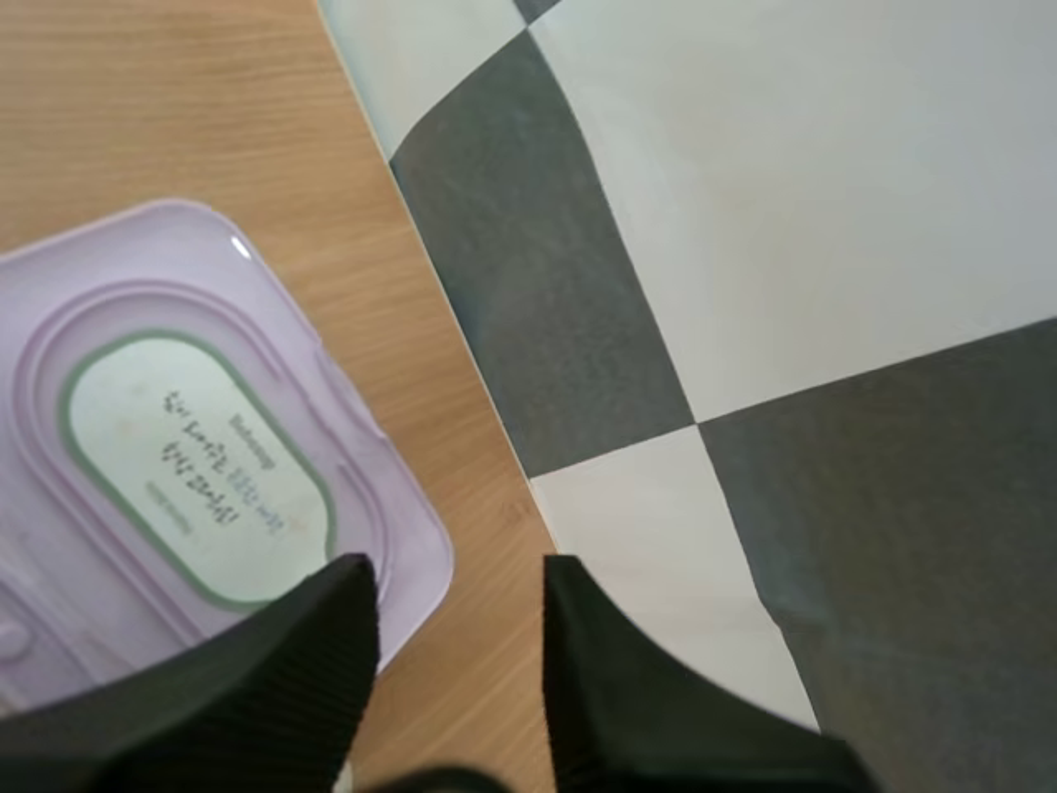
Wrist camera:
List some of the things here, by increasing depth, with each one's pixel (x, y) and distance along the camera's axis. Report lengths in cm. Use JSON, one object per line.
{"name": "light purple plastic container", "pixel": [180, 446], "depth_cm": 13.0}
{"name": "black and white checkered sheet", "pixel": [755, 301], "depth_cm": 19.2}

